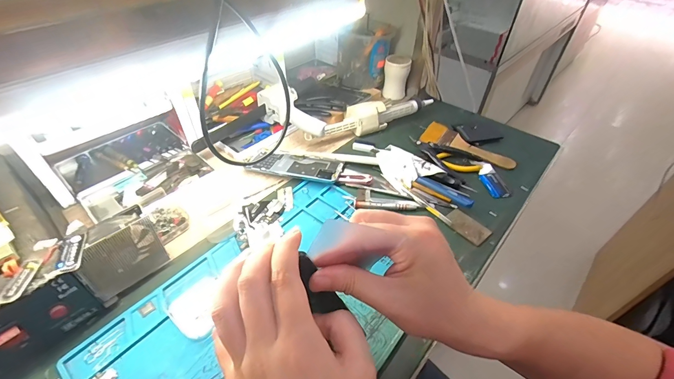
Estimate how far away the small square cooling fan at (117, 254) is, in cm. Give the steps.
Edge pixels: (80, 280), (154, 225)
Real span across the line of sight: about 10.5 cm
Apparent span = sqrt((154 - 80)^2 + (280 - 225)^2) = 92 px
Focal length: about 330 px
Distance = focal length * real span / apparent span = 330 * 10.5 / 92 = 37.7 cm
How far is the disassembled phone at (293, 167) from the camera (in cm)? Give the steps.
Edge pixels: (246, 166), (338, 179)
Real span across the line of sight: about 15.5 cm
Apparent span = sqrt((338 - 246)^2 + (179 - 166)^2) = 93 px
Distance = focal length * real span / apparent span = 330 * 15.5 / 93 = 55.0 cm
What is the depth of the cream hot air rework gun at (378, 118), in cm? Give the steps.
Edge pixels: (324, 131), (434, 101)
Real span across the line of sight: about 22.1 cm
Apparent span = sqrt((434 - 324)^2 + (131 - 101)^2) = 114 px
Distance = focal length * real span / apparent span = 330 * 22.1 / 114 = 64.0 cm
